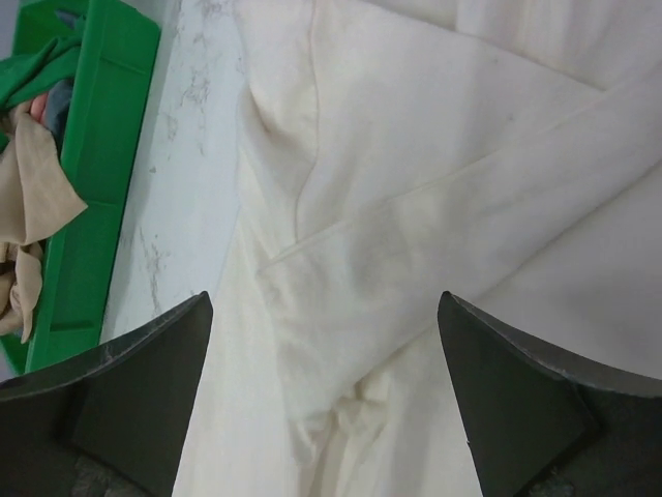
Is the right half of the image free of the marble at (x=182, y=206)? yes
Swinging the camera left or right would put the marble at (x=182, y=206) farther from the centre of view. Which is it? right
